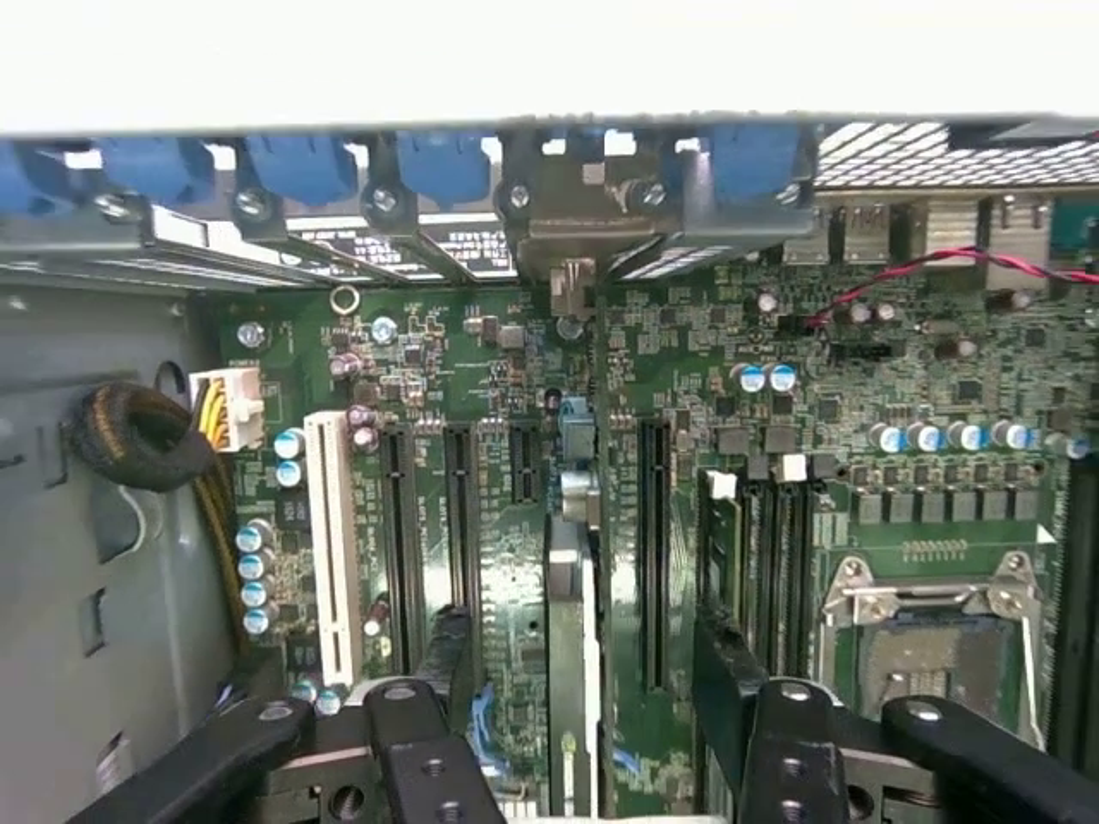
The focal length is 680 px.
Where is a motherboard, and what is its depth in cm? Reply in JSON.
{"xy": [845, 481], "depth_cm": 22.0}
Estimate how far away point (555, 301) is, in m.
0.162
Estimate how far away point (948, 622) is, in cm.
22.5
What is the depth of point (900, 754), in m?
0.090
